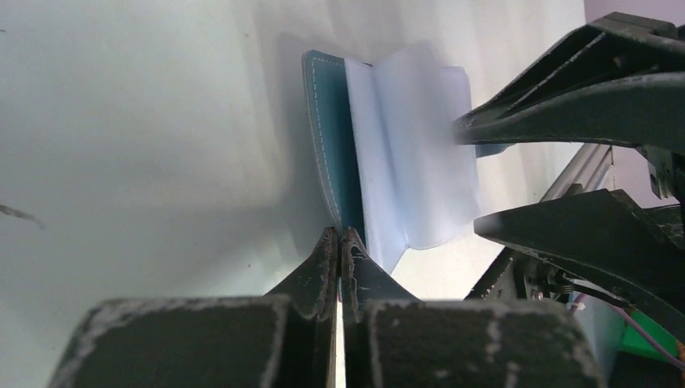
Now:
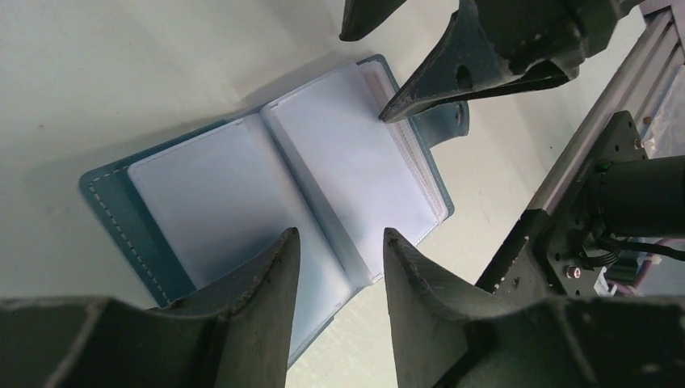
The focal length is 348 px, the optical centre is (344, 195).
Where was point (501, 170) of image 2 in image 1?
[504, 198]
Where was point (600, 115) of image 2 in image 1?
[564, 182]
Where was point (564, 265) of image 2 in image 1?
[532, 288]
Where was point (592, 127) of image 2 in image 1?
[558, 188]
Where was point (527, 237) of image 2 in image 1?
[511, 258]
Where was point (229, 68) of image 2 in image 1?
[365, 44]
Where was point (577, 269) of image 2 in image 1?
[540, 293]
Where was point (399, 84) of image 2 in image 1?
[459, 104]
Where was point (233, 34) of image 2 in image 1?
[373, 19]
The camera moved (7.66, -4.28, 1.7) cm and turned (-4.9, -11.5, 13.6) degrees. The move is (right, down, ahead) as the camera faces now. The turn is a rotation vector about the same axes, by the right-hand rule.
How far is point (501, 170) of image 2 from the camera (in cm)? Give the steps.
Match in image 1: (504, 198)
Lens distortion: small
With the camera's turn undone = (504, 198) rotated by (4.9, 11.5, -13.6) degrees = (592, 115)
Parallax in x = 592 - 501 = 91 px
Pixels from centre = 592 - 344 = 248 px
Depth = (focal length × move right - pixels from centre × move ahead) / parallax = (348 × 7.66 - 248 × 1.7) / 91 = (2665.68 - 421.6) / 91 = 2244.08 / 91 = 24.7 cm
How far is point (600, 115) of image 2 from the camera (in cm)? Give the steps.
Match in image 1: (564, 182)
Lens distortion: small
With the camera's turn undone = (564, 182) rotated by (4.9, 11.5, -13.6) degrees = (666, 77)
Parallax in x = 666 - 600 = 66 px
Pixels from centre = 666 - 344 = 322 px
Depth = (focal length × move right - pixels from centre × move ahead) / parallax = (348 × 7.66 - 322 × 1.7) / 66 = (2665.68 - 547.4) / 66 = 2118.28 / 66 = 32.1 cm
